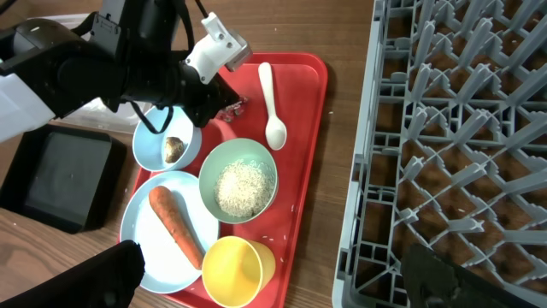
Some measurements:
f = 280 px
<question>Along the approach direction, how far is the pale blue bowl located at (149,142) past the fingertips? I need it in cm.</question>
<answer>35.2</answer>
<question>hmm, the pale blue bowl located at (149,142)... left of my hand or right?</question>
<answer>left</answer>
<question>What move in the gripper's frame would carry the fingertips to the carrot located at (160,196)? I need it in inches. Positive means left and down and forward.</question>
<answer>(6.8, 6.5, 11.3)</answer>
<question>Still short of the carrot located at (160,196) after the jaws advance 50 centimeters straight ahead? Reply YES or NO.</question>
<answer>NO</answer>
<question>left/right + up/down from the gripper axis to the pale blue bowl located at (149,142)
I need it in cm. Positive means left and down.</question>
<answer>(20.4, 10.3)</answer>
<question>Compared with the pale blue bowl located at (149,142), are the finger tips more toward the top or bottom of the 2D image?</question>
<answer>bottom</answer>
